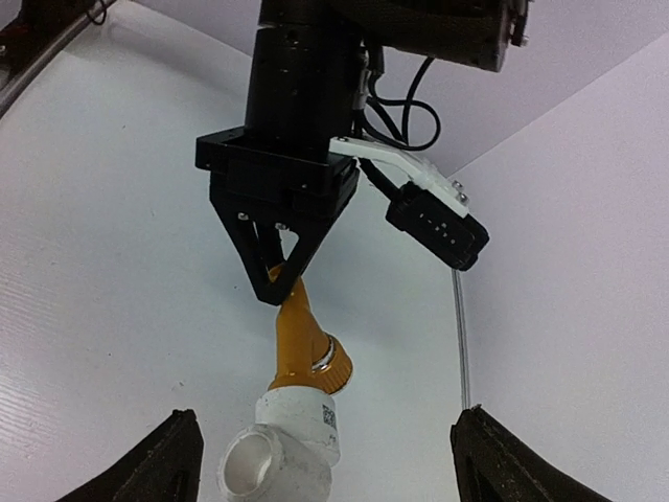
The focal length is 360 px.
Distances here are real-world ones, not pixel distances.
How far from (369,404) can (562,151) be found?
1.801 ft

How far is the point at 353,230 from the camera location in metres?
0.51

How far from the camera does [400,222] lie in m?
0.17

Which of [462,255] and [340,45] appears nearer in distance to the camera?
[340,45]

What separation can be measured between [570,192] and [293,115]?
0.56m

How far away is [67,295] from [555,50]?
783 mm

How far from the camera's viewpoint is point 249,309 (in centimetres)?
36.5

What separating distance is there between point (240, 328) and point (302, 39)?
0.28 meters

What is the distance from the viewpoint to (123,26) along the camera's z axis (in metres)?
0.40

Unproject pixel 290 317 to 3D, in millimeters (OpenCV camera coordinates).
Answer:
(-21, 38, 205)

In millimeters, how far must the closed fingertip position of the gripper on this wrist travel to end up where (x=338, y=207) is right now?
105

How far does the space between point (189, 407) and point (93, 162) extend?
265 millimetres

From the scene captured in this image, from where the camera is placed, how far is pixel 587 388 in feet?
1.27

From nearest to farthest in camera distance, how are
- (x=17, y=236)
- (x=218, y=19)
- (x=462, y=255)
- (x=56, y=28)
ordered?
(x=462, y=255) → (x=17, y=236) → (x=56, y=28) → (x=218, y=19)

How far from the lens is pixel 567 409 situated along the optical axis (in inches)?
15.82

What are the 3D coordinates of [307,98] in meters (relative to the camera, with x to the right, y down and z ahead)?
(-0.009, -0.070, 0.155)

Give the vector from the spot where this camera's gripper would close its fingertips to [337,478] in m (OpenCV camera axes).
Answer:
(0.009, 0.194, 0.244)

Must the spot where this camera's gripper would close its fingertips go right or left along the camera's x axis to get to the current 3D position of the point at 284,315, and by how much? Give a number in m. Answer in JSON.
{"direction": "left", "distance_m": 0.027}

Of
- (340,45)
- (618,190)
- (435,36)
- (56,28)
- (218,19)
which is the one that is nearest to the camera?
(435,36)

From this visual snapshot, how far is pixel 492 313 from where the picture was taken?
577mm

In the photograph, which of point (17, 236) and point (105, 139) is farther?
point (105, 139)

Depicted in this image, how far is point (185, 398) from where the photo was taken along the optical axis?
0.29 m

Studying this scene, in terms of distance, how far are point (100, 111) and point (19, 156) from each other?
11.2 cm

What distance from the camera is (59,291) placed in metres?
0.26

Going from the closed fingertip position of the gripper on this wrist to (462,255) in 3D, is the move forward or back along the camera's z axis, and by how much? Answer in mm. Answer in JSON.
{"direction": "forward", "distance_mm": 80}

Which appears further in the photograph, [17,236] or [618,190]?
[618,190]

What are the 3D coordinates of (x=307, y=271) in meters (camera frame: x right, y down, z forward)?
(-0.023, 0.024, 0.430)
